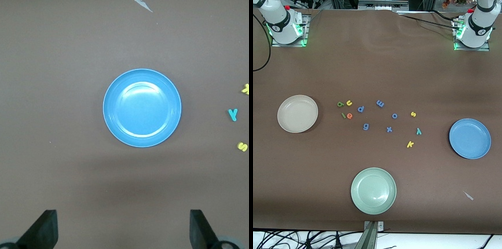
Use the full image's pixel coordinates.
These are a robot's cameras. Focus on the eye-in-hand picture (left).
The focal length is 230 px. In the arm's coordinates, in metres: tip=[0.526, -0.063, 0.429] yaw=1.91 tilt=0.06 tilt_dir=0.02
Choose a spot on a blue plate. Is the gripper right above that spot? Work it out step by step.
Blue plate: at (142, 108)
Spot straight below the gripper: (137, 129)
Gap right in the picture ~ 0.013 m
Gap up in the picture ~ 0.055 m
Picture right, in the arm's axes = (cos(yaw), sin(yaw)) = (cos(1.91), sin(1.91)) = (-0.333, 0.943)
Picture up, in the arm's axes = (-sin(yaw), cos(yaw)) = (-0.943, -0.333)
Move = gap right * picture right + gap up * picture up = 0.013 * (-0.333, 0.943) + 0.055 * (-0.943, -0.333) = (-0.056, -0.006) m
Target = tip + move = (0.526, -0.063) + (-0.056, -0.006) = (0.470, -0.069) m
Length of the move = sqrt((-0.056)**2 + (-0.006)**2) = 0.056 m
Lined up (within 0.02 m)? 0.056 >= 0.02, so no
